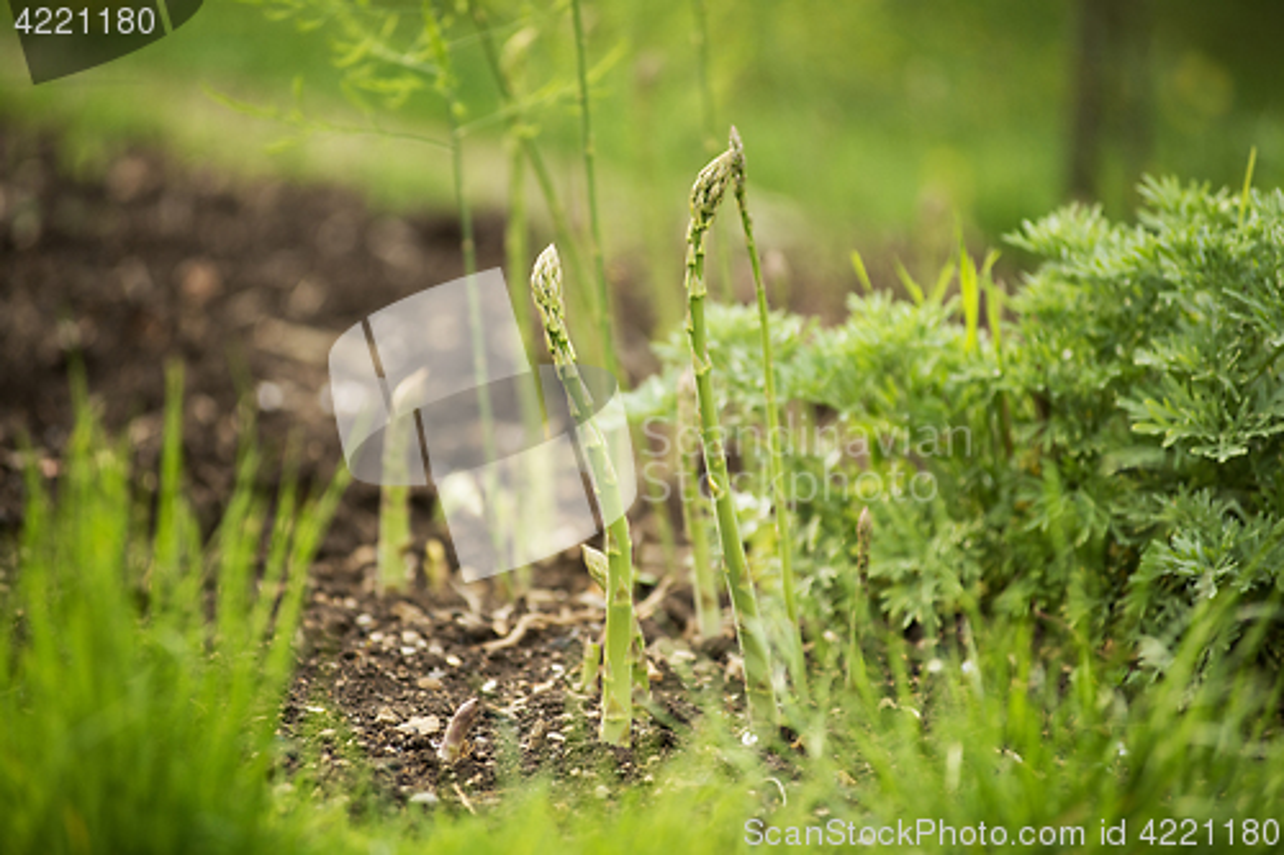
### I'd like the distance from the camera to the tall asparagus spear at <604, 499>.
474 mm.

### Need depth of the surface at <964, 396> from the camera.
569 mm.

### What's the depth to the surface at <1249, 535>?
491 mm.

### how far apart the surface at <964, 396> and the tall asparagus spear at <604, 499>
198 mm.

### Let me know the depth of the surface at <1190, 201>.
556 mm.

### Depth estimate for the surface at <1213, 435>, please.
498 mm.

